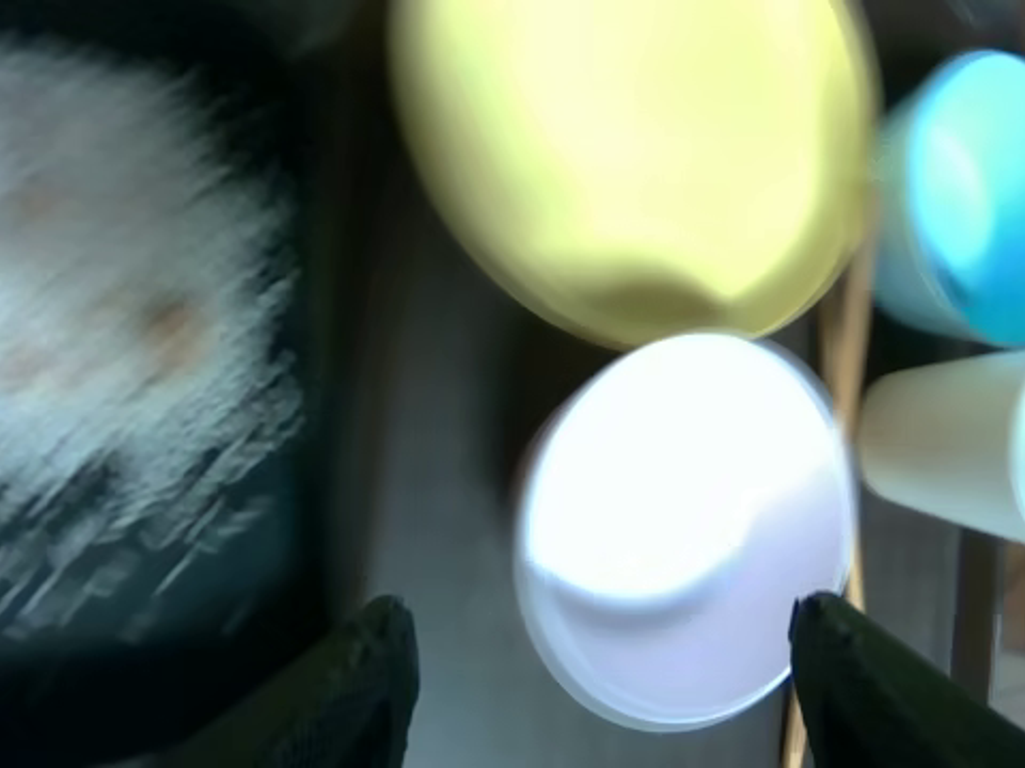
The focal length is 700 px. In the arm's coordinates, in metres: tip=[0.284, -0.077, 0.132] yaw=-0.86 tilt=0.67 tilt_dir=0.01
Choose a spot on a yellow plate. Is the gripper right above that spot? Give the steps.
Yellow plate: pixel (639, 131)
Going straight down, the gripper lands at: (397, 505)
Gap right in the image ≈ 0.085 m
Gap up in the image ≈ 0.134 m
Image right, in the arm's axes = (cos(yaw), sin(yaw)) = (cos(-0.86), sin(-0.86)) = (0.652, -0.758)
Image up, in the arm's axes = (-sin(yaw), cos(yaw)) = (0.758, 0.652)
Move = gap right × image right + gap up × image up = 0.085 × (0.652, -0.758) + 0.134 × (0.758, 0.652) = (0.157, 0.023) m
Goal = tip + move = (0.284, -0.077) + (0.157, 0.023) = (0.441, -0.054) m
Length of the move = √(0.157² + 0.023²) = 0.159 m
Lined up (within 0.02 m)? 0.159 ≥ 0.02, so no
